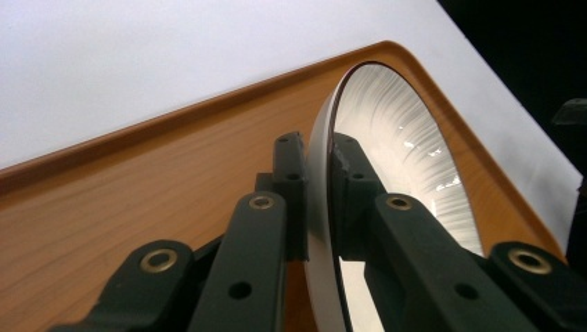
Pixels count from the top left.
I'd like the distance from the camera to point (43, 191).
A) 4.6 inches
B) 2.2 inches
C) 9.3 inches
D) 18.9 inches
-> A) 4.6 inches
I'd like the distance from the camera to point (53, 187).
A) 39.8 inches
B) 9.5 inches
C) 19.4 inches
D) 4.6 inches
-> D) 4.6 inches
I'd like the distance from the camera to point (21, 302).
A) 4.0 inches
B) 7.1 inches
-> A) 4.0 inches
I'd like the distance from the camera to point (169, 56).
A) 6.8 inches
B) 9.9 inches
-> A) 6.8 inches
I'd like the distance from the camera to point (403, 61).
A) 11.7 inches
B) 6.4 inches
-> A) 11.7 inches
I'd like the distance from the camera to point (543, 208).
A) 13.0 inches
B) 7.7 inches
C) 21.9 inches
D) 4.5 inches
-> A) 13.0 inches
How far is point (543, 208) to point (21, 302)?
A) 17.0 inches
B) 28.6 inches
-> A) 17.0 inches
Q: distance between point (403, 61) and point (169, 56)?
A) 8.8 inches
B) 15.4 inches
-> A) 8.8 inches
